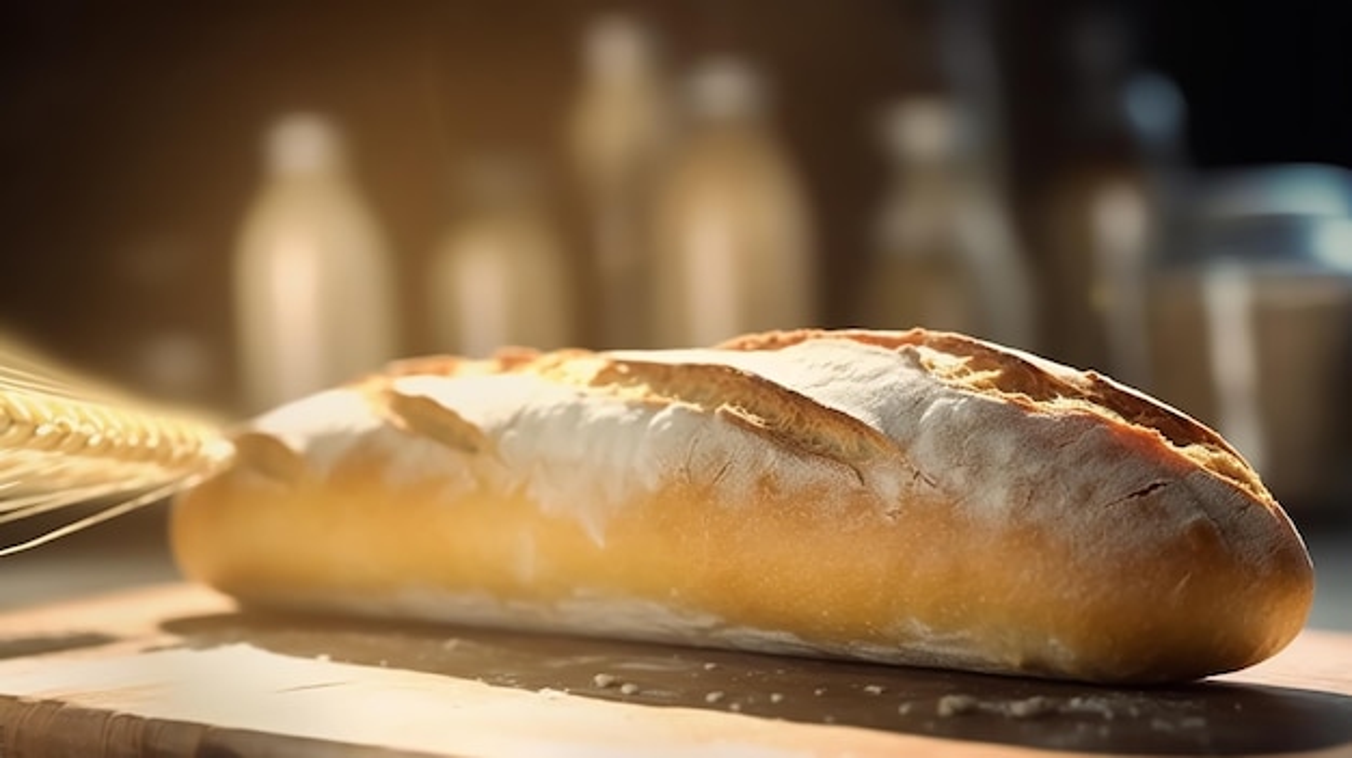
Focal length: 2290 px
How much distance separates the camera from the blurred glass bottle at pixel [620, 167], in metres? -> roughly 1.48 metres
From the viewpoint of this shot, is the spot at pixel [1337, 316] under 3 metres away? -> yes
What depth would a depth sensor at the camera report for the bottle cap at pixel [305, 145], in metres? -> roughly 1.52 metres
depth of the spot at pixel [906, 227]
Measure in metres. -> roughly 1.43 metres
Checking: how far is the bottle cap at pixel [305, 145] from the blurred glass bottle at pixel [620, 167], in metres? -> roughly 0.22 metres
